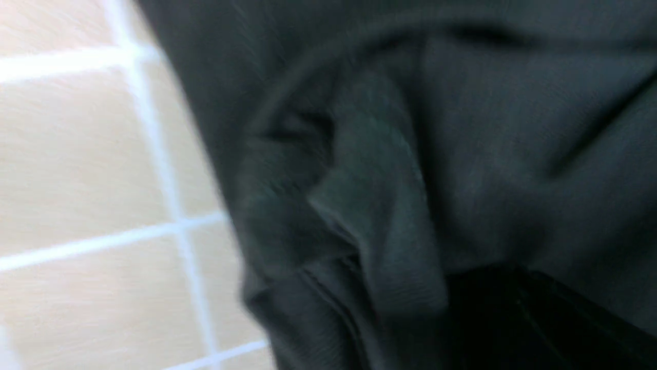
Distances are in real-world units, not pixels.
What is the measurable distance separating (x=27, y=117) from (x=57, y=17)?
23mm

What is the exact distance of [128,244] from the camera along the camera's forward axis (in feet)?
0.383

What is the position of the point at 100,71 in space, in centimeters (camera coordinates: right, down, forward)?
(-5.1, -2.6, 10.3)

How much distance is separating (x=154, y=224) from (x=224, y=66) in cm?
4.4

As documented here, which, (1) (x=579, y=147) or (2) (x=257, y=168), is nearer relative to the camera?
(2) (x=257, y=168)

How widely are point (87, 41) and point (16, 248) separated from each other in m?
0.051

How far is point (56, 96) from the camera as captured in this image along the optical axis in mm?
102

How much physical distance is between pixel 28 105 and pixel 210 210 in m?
0.046

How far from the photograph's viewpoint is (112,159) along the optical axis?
0.110m

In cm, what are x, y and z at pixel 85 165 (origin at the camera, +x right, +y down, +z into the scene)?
(-5.7, -0.6, 10.8)

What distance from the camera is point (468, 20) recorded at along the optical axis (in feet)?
0.365

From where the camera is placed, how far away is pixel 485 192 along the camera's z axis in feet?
0.397

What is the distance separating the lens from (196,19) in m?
0.100

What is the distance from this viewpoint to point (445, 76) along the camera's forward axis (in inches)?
4.44

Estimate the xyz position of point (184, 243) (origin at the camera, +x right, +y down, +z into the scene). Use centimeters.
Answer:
(-3.8, 1.4, 12.1)

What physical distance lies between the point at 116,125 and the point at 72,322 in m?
0.052

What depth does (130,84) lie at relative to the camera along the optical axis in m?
0.106

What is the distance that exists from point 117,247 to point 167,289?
1.7cm

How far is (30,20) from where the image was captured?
95 mm

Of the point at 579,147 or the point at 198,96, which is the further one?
the point at 579,147
